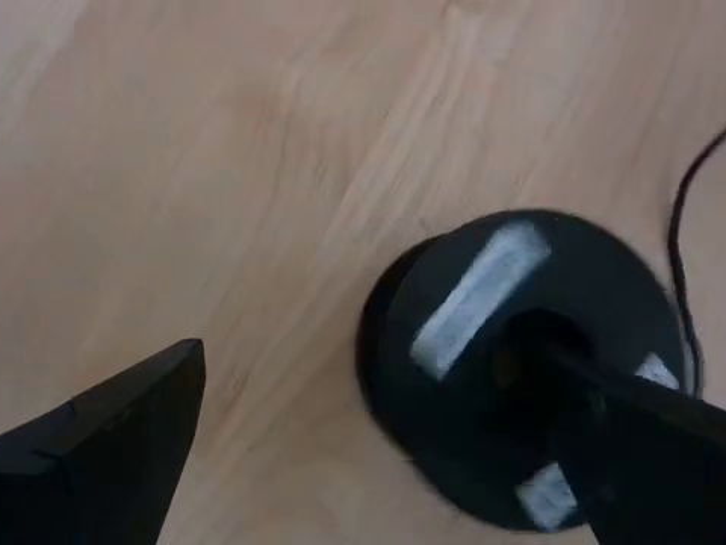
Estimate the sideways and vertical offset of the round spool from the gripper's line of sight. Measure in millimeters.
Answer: 36 millimeters to the right; 21 millimeters up
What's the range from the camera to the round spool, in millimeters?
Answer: 106 millimeters
